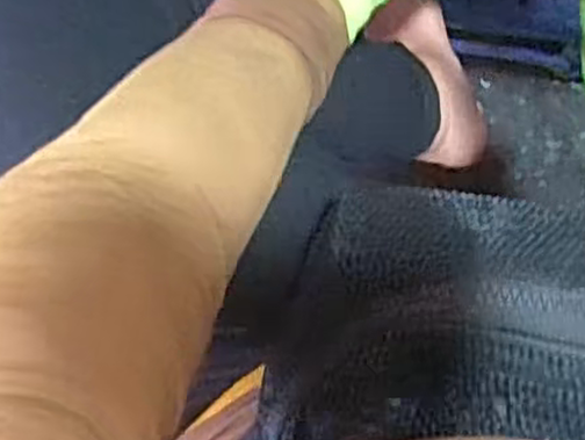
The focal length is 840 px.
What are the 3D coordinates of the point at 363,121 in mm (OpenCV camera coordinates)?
(55, -74, 627)

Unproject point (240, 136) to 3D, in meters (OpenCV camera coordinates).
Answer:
(-0.020, -0.034, 0.346)

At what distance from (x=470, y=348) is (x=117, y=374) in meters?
0.11

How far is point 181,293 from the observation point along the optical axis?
28.6 centimetres

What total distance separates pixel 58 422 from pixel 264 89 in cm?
20.0

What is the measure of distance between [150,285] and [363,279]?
7.3 centimetres

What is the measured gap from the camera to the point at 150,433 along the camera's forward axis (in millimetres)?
226

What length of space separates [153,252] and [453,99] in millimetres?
455

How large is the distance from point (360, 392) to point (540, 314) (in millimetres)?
67

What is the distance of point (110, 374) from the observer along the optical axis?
0.23 m

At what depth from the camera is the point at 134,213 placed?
287 mm

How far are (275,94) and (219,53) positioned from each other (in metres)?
0.03

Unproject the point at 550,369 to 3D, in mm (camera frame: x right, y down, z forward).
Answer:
(85, 49, 267)

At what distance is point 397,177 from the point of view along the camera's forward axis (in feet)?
2.09

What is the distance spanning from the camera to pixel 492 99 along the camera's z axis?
1.02 metres

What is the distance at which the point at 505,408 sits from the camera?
27.2 cm

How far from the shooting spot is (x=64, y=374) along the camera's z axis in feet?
0.69

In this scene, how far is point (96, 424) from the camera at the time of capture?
0.682 feet
